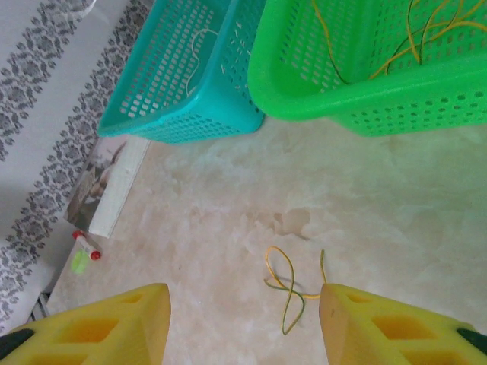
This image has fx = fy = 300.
(1) In the photo, is the green basket at column 294, row 84 right or left of the teal basket at column 151, row 90?
Solution: right
(2) The green basket at column 294, row 84 is where the teal basket at column 151, row 90 needs to go. Does it have to move closer to the camera or farther from the camera?
Solution: closer
